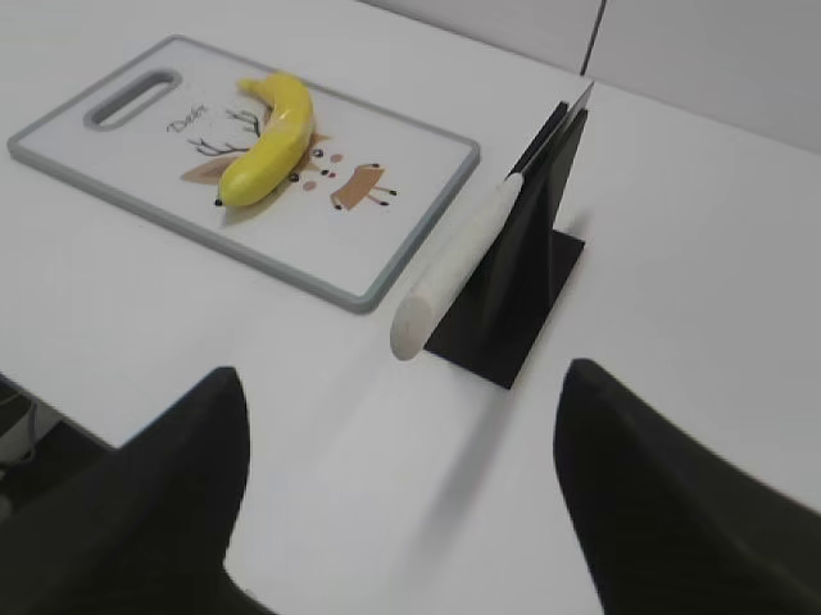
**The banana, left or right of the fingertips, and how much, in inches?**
It's 4.4 inches left.

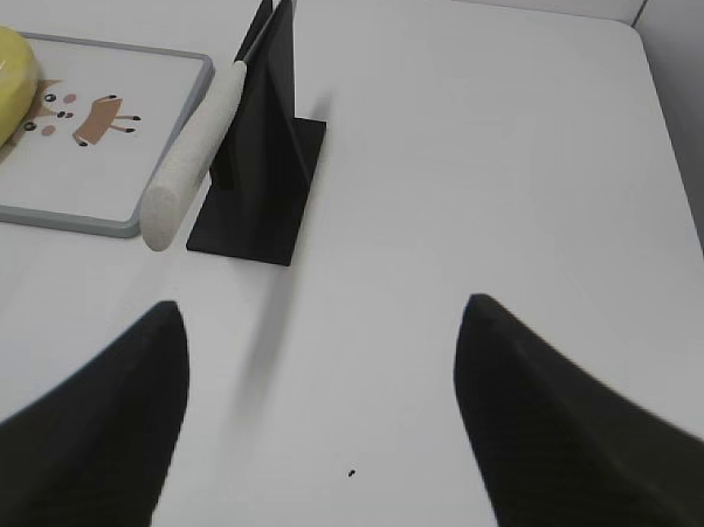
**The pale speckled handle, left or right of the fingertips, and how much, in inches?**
It's 2.6 inches left.

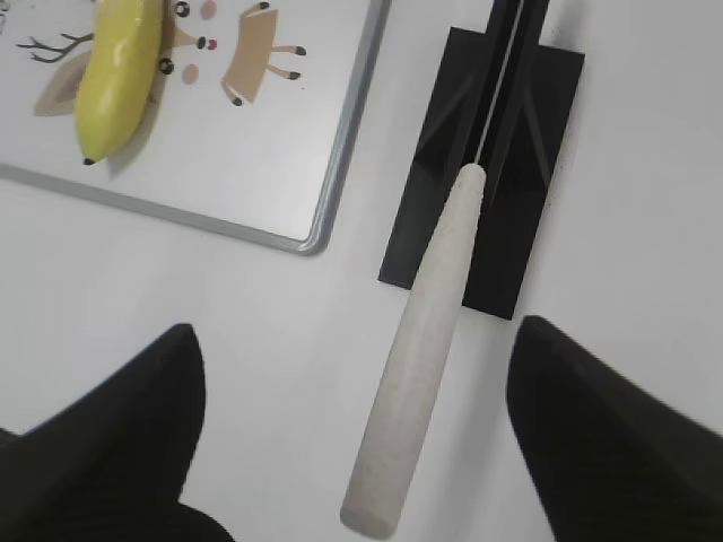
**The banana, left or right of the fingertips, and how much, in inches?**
It's 5.3 inches left.

